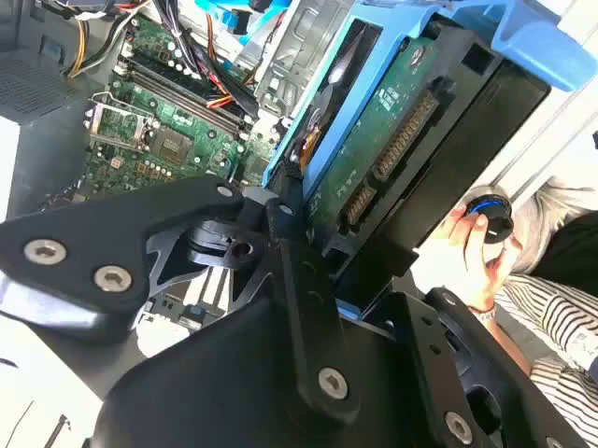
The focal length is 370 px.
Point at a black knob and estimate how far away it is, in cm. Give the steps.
Location: (495, 205)
Opposite edges: (479, 196), (507, 236)
Span in pixels = sqrt((507 - 479)^2 + (236 - 196)^2) = 49 px
Physical span ≈ 6.2 cm
Distance from the camera = focal length * physical span / span in pixels = 370 * 6.2 / 49 = 46.8 cm
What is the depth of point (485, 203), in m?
0.480
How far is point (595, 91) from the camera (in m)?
0.430
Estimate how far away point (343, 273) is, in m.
0.110
